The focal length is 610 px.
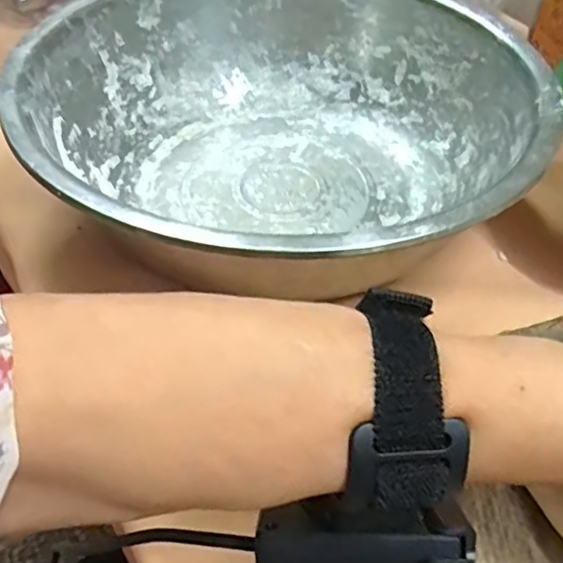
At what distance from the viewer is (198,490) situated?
16.7 centimetres

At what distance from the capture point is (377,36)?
51.7 centimetres

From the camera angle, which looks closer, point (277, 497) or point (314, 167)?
point (277, 497)

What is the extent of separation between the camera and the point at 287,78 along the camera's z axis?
55.0cm

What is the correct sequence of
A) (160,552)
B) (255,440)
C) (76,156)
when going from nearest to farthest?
1. (255,440)
2. (160,552)
3. (76,156)

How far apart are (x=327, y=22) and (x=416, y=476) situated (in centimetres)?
44.8

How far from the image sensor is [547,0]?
0.537m

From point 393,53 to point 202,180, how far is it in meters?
0.196

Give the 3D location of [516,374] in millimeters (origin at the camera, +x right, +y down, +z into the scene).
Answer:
(71, 28, 184)

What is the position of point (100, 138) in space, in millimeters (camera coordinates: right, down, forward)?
(-137, -109, 467)

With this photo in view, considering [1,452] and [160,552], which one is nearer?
[1,452]

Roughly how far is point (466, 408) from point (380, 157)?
0.360 metres

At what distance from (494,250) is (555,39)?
23.6 cm

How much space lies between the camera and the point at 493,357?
18.8cm

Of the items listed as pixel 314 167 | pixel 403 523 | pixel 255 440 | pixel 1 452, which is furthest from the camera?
pixel 314 167

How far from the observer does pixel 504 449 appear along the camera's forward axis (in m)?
0.181

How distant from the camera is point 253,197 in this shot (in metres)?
0.476

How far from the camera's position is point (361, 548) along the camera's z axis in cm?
20.6

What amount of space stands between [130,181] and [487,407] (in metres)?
0.361

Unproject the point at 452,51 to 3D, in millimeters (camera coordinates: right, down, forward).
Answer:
(134, -181, 480)

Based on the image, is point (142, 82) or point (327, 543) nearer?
point (327, 543)

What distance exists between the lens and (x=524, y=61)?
1.331ft

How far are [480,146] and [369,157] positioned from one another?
9.4 cm
